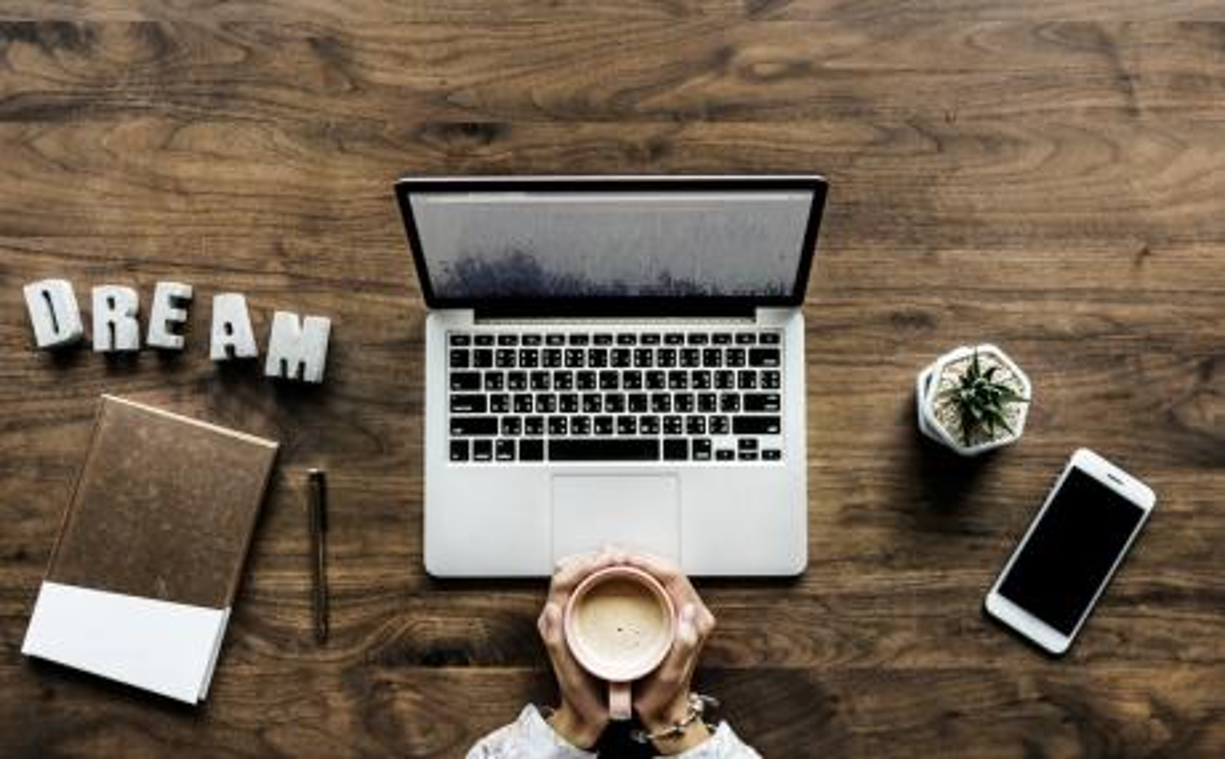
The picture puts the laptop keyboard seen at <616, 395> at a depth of 5.0ft.
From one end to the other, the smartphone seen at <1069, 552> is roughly 0.5ft.
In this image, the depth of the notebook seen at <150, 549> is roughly 5.0ft.
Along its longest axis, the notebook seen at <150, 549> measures 0.7ft.
